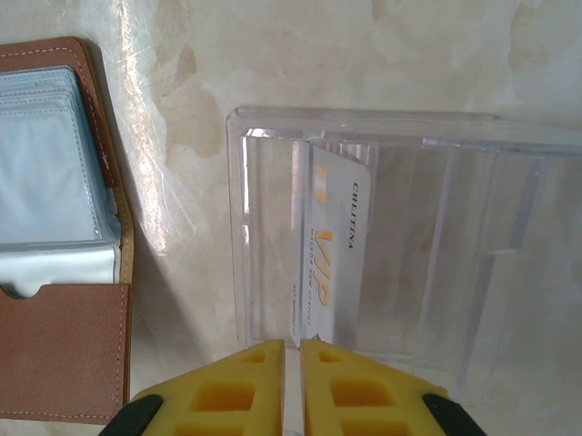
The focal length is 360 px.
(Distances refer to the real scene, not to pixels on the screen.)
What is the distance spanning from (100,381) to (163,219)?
0.073m

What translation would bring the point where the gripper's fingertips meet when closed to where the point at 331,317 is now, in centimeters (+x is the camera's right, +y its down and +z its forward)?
(1.2, -0.6, 1.8)

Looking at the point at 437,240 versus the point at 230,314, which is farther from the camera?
the point at 230,314

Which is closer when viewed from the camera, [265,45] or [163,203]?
[265,45]

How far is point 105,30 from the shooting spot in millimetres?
131

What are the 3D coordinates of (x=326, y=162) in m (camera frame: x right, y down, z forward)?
(0.010, -0.018, 0.108)

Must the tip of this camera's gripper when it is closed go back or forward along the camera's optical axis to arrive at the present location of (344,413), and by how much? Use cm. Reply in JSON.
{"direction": "back", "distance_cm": 3.5}

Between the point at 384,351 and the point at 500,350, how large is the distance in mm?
49

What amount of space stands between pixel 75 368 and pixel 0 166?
0.089 metres

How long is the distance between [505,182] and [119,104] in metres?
0.150

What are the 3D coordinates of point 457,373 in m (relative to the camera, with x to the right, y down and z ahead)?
(0.076, 0.069, 0.161)

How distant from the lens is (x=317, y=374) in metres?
0.071

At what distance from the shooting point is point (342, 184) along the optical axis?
0.102 m

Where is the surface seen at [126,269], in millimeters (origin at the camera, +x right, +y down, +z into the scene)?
(-72, 21, 156)

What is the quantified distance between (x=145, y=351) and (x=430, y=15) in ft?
0.634

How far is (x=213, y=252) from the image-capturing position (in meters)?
0.157

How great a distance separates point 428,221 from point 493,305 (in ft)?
0.154

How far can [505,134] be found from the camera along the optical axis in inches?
4.87

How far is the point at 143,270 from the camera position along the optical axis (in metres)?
0.167

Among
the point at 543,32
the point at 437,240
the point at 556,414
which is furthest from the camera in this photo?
the point at 556,414

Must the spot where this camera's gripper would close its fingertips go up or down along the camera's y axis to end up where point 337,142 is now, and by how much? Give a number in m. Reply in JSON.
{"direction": "up", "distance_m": 0.065}

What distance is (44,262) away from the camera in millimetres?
157

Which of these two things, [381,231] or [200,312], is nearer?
[381,231]

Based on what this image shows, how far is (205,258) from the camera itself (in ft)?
0.522

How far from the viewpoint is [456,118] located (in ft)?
0.407

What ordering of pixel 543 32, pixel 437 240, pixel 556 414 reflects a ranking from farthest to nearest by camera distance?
pixel 556 414, pixel 437 240, pixel 543 32

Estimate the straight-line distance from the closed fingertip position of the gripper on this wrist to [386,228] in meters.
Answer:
0.069
